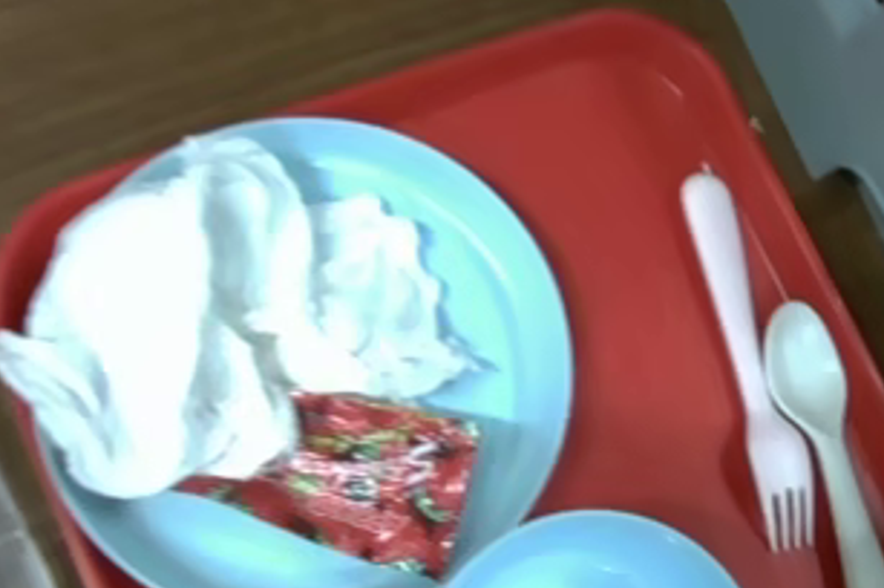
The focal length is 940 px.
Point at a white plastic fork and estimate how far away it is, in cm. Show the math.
Location: (773, 442)
Opposite edges: (706, 174), (800, 546)
Size in pixels = √((800 - 706)² + (546 - 174)²) = 384 px
Physical size ≈ 15.5 cm
Distance = focal length × physical size / size in pixels = 940 × 15.5 / 384 = 37.9 cm
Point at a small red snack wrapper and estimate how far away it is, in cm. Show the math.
Location: (370, 485)
Opposite edges: (311, 536), (348, 397)
Size in pixels = √((348 - 311)² + (536 - 397)²) = 144 px
Physical size ≈ 5.0 cm
Distance = focal length × physical size / size in pixels = 940 × 5.0 / 144 = 32.6 cm
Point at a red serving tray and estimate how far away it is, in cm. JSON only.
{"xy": [585, 108], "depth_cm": 39.2}
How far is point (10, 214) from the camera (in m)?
0.34
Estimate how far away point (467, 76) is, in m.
0.38
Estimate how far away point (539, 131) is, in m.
0.39
